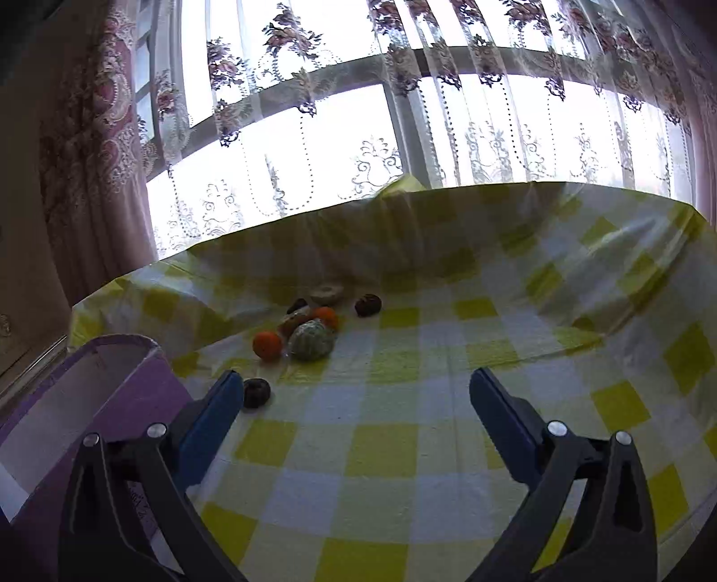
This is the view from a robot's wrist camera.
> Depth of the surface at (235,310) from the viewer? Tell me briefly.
The camera sees the surface at (235,310) at a depth of 48.6 cm.
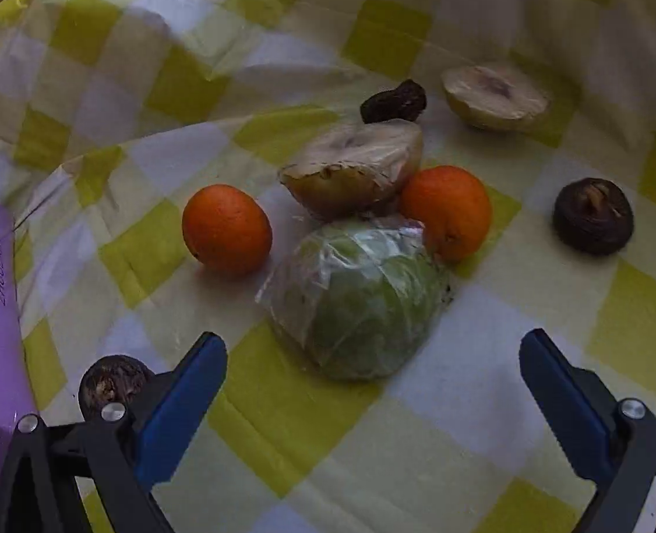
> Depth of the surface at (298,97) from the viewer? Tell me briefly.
The camera sees the surface at (298,97) at a depth of 23.7 cm.
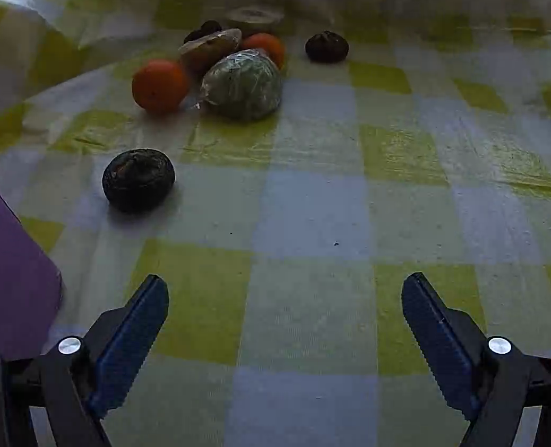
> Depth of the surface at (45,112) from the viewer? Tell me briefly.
The camera sees the surface at (45,112) at a depth of 22.6 cm.
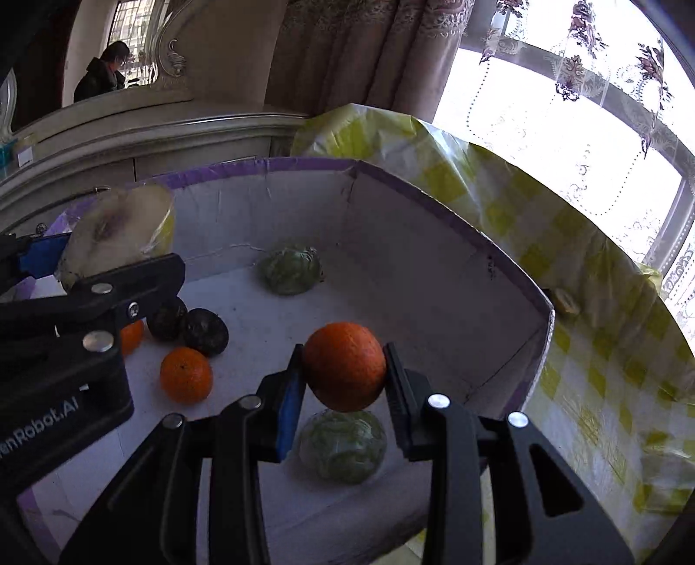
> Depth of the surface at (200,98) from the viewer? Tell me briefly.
The camera sees the surface at (200,98) at a depth of 59.1 cm.
